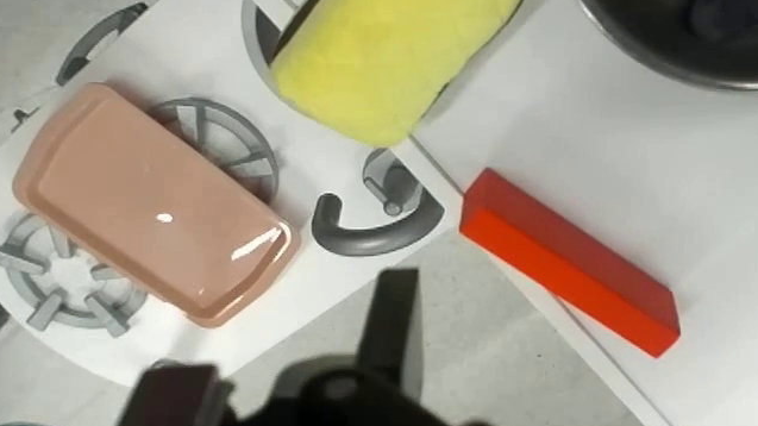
depth at the tray at (156, 200): 751 millimetres.
true length of the tray at (156, 200): 228 millimetres.
